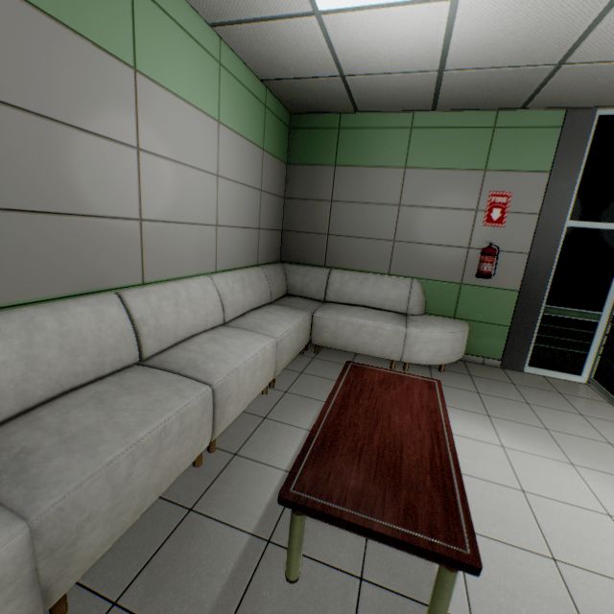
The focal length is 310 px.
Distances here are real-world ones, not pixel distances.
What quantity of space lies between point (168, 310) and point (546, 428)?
3.65 metres

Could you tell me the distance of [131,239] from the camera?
230cm

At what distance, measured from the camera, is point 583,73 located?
9.39ft

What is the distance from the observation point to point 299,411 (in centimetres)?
288

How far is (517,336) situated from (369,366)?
110 inches

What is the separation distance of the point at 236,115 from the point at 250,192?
0.83 meters

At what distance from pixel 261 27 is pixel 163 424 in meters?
3.21

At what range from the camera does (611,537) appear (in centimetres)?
187

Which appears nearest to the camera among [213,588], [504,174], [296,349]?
[213,588]

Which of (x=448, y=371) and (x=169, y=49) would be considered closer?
(x=169, y=49)

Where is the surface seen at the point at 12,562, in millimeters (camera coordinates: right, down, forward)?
(-973, 846, 1016)

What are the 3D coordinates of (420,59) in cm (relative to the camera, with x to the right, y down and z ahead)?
(107, -232, 288)

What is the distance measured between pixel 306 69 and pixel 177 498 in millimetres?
4008

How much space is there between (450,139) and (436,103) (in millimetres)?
488

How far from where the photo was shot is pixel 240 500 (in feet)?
6.19

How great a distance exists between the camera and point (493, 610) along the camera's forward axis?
4.71 ft

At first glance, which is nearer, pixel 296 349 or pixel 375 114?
pixel 296 349

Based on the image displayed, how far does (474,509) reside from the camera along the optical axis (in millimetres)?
1976

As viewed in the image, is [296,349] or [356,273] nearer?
[296,349]

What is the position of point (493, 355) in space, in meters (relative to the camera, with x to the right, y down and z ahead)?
(2.67, 0.69, 4.39)

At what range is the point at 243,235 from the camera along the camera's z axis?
3826 millimetres

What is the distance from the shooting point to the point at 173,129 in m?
2.51

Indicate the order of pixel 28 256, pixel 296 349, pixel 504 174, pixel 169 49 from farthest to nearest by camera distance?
pixel 504 174 → pixel 296 349 → pixel 169 49 → pixel 28 256
